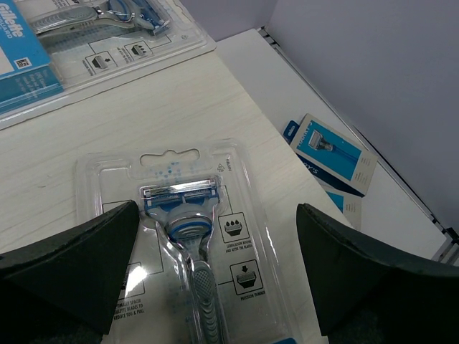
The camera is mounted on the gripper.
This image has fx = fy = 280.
Operator: Can you tell me the distance from the gripper's fingers to the white Gillette Skinguard pack seen at (201,284)?
[a] 74 mm
[b] 40 mm
Robot: b
